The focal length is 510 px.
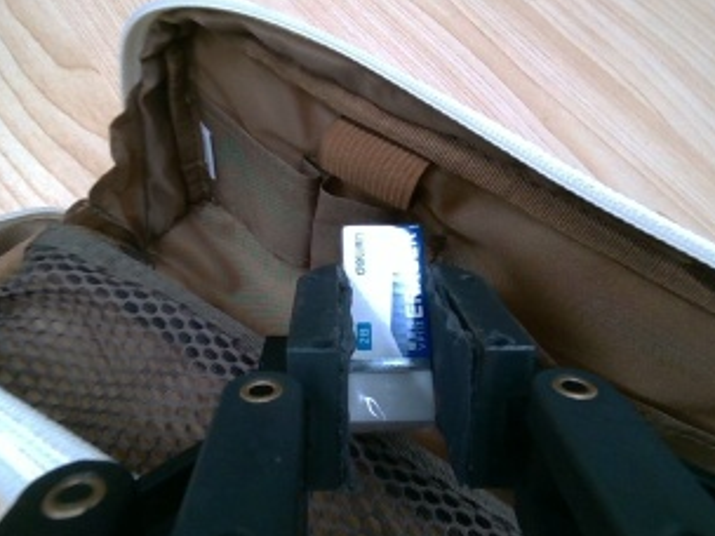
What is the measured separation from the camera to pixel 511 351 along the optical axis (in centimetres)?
7.2

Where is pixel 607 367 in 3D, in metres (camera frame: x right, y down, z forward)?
(0.062, 0.025, 0.127)

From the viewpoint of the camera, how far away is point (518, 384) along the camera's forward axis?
0.240ft

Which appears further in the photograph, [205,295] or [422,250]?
[205,295]

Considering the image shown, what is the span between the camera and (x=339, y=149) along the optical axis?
0.397 ft

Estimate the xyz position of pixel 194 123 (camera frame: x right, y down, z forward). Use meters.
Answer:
(-0.052, -0.046, 0.161)

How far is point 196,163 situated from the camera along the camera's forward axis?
0.177 meters

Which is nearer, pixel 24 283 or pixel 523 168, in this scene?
pixel 523 168

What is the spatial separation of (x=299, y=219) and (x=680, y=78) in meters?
0.209

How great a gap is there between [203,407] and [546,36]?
0.241 metres

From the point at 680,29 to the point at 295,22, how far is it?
245 mm

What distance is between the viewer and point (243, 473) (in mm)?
54

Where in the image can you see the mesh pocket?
(137, 342)

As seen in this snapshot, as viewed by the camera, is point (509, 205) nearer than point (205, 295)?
Yes

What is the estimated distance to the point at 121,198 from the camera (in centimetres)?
15.8

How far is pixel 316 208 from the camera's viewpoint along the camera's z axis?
14.7 centimetres

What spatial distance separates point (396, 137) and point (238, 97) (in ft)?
0.164

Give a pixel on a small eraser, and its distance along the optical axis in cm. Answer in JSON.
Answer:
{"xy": [384, 330], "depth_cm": 9.6}

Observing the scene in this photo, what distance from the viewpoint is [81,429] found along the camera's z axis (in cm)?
11.4
